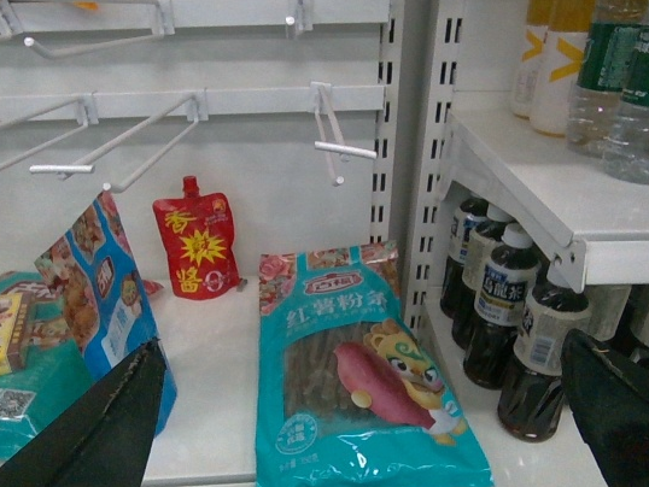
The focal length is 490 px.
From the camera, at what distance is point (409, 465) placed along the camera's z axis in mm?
402

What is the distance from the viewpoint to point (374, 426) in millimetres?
429

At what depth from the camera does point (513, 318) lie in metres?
0.540

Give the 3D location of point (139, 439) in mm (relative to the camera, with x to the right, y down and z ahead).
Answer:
(-33, 35, 86)

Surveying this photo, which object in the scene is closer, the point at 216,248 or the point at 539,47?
the point at 539,47

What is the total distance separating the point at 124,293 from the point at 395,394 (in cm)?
27.1

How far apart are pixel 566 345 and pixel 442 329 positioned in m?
0.625

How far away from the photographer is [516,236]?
518 mm

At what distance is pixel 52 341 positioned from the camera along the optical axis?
19.77 inches

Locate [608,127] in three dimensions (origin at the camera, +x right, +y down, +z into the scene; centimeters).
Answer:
(25.4, -10.5, 44.0)

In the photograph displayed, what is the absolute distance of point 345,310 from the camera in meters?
0.570

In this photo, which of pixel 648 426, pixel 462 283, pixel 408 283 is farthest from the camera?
pixel 408 283

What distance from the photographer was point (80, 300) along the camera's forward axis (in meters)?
0.368

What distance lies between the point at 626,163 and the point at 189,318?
51.2 centimetres

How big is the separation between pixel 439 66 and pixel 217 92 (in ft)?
0.901

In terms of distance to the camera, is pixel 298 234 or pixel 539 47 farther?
pixel 298 234

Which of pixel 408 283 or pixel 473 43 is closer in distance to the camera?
pixel 473 43

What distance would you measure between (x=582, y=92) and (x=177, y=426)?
501 millimetres

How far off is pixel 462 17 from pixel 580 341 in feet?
1.897

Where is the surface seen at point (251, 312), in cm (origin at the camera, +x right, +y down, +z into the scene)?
(-9.8, 9.3, 64.7)

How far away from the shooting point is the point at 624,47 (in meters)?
0.409

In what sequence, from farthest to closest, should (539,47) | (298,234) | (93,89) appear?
1. (298,234)
2. (93,89)
3. (539,47)

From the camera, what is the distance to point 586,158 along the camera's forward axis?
1.515 feet
